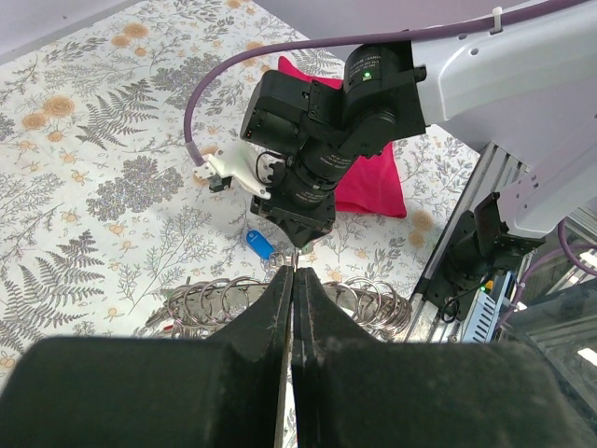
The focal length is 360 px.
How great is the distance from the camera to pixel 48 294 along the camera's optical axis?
0.42 m

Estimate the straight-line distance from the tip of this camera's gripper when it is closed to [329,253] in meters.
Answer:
0.39

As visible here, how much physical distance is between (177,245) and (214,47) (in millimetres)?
411

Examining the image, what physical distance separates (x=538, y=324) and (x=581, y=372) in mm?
93

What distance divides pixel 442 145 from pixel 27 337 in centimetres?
72.1

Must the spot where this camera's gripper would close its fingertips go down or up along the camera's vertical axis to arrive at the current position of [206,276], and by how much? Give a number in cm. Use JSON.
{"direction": "down", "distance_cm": 4.4}

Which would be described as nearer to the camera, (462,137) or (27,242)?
(27,242)

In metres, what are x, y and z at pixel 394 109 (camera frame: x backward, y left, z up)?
(-0.286, -0.074, 0.095)

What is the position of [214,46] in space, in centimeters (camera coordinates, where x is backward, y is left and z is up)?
(-67.6, 16.3, 34.4)

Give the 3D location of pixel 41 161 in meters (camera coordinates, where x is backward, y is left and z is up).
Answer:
(-0.489, 0.354, 0.093)

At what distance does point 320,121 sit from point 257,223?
0.830 ft

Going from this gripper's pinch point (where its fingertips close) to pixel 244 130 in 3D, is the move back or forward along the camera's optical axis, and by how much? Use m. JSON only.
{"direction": "forward", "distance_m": 0.182}

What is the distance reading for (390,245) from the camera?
57.1cm

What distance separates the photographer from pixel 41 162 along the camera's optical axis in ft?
1.60

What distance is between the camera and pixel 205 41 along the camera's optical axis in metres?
0.68

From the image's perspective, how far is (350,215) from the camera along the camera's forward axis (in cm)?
57.7

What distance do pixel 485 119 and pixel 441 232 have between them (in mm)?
298

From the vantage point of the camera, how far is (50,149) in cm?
49.9

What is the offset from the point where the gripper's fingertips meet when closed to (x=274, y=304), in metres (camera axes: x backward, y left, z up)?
(0.050, 0.003, -0.002)

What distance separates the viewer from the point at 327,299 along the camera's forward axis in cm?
10.4

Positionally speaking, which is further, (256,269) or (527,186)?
(256,269)

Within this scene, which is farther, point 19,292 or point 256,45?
point 256,45

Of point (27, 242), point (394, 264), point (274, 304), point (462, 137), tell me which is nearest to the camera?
point (274, 304)

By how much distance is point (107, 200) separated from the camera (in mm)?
486

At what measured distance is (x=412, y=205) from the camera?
24.40 inches

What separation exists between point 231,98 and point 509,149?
573mm

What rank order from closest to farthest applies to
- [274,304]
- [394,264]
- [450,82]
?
[274,304], [450,82], [394,264]
